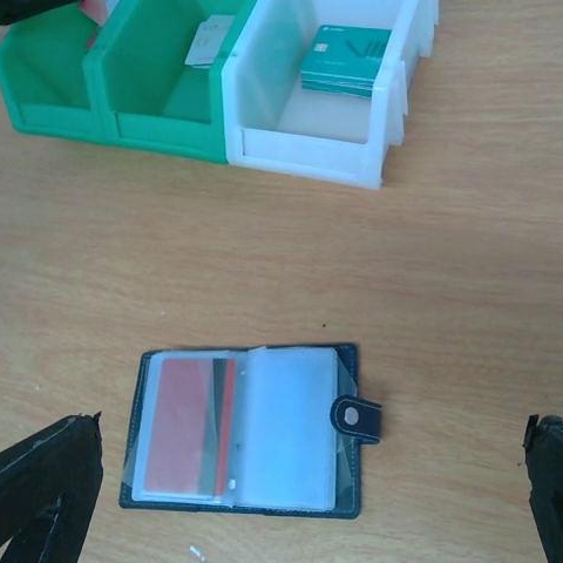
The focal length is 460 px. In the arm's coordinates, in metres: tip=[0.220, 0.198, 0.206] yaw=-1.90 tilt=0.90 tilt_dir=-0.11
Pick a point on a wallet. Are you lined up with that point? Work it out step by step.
Wallet: at (253, 431)
Going straight down, the gripper lands at: (399, 468)
Error right in the picture ≈ -0.088 m
Error up in the picture ≈ 0.022 m
Picture right, in the arm's axes = (cos(yaw), sin(yaw)) = (cos(-1.90), sin(-1.90)) = (-0.323, -0.946)
Picture up, in the arm's axes = (-sin(yaw), cos(yaw)) = (0.946, -0.323)
Move = error right * picture right + error up * picture up = -0.088 * (-0.323, -0.946) + 0.022 * (0.946, -0.323) = (0.049, 0.076) m
New position = tip + move = (0.220, 0.198) + (0.049, 0.076) = (0.269, 0.274) m
Distance to move = sqrt(0.049^2 + 0.076^2) = 0.090 m
Lined up (within 0.02 m)? 0.090 >= 0.02, so no
